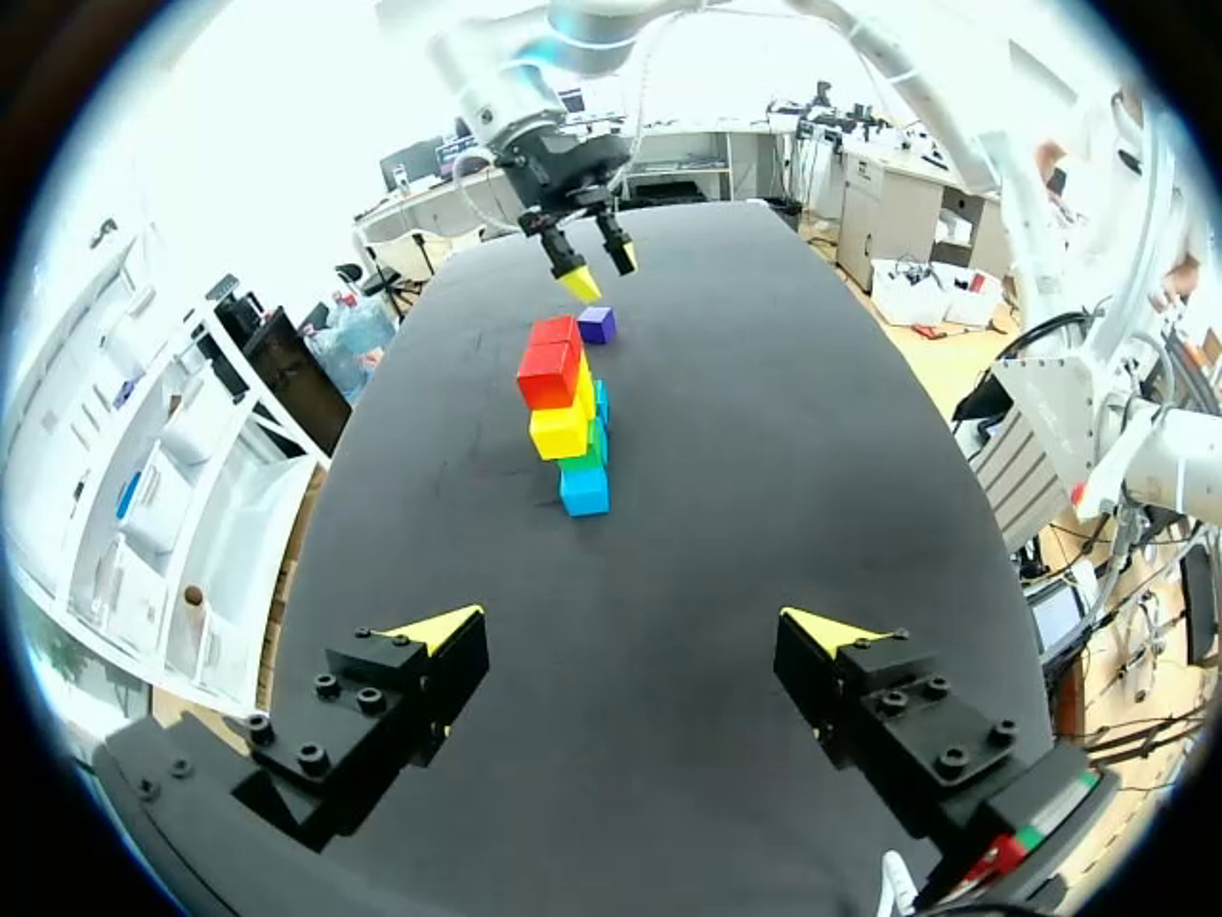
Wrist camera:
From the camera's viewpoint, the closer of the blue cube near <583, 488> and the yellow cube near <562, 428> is the yellow cube.
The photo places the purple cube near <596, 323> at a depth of 16 inches.
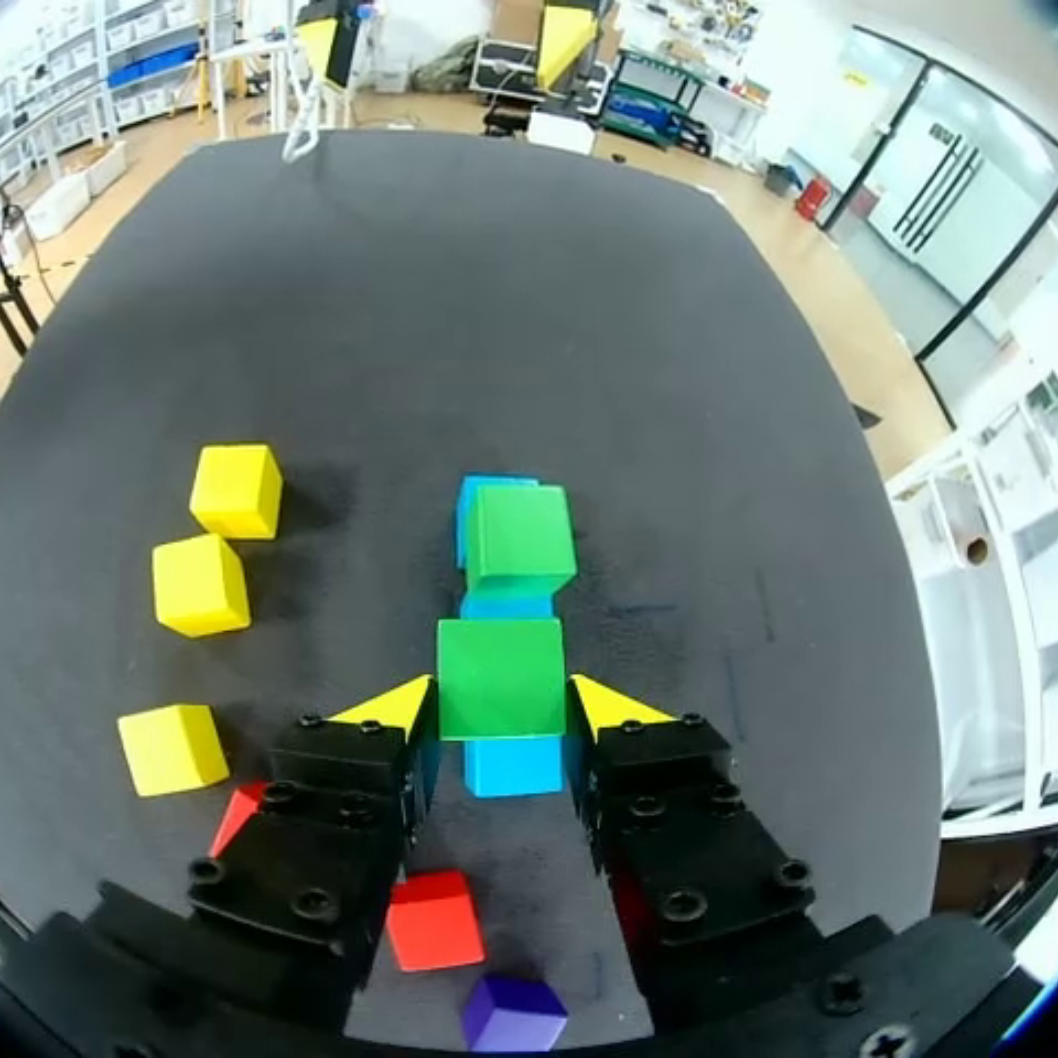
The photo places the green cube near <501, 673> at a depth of 4 inches.
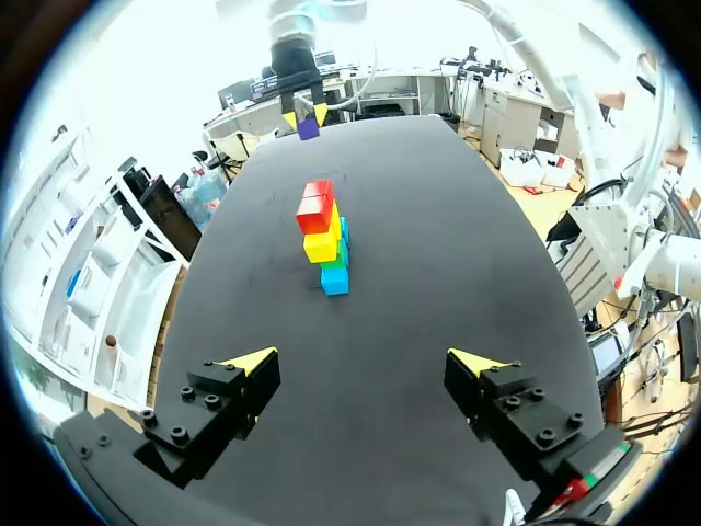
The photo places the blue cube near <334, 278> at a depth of 11 inches.
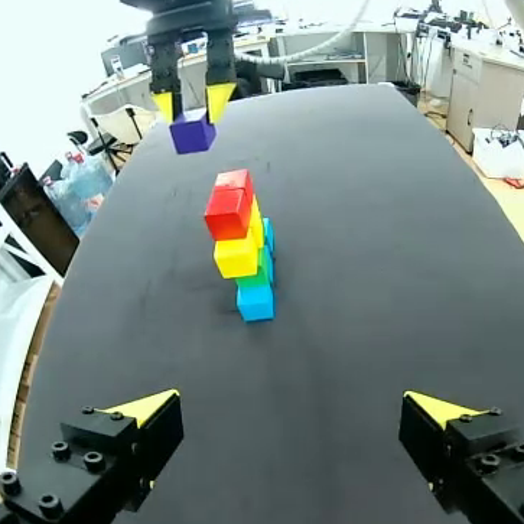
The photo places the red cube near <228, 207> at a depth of 9 inches.
